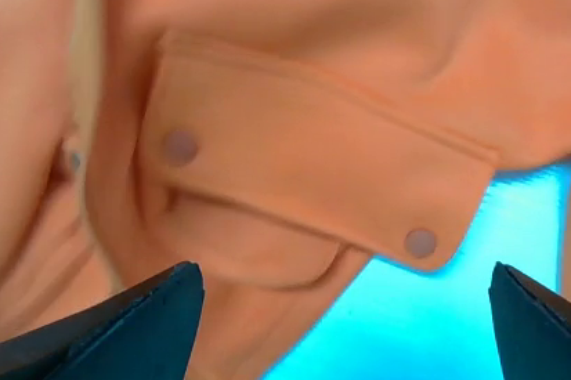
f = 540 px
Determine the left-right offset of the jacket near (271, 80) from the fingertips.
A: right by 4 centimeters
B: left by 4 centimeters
B
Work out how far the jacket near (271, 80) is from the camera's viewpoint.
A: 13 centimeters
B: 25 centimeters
B
